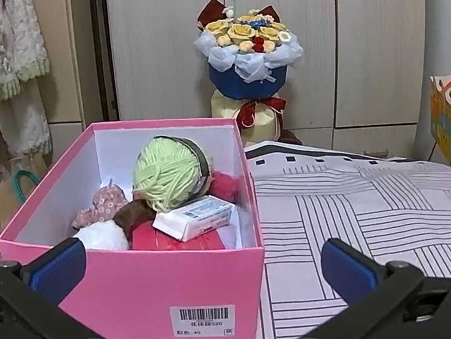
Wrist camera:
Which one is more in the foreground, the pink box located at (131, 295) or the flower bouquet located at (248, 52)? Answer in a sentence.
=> Looking at the pink box located at (131, 295) and the flower bouquet located at (248, 52), the camera sits closer to the pink box.
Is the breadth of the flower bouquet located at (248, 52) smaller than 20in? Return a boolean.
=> true
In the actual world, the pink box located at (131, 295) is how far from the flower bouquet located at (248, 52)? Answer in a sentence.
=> Going straight from the pink box located at (131, 295) to the flower bouquet located at (248, 52) covers 68cm.
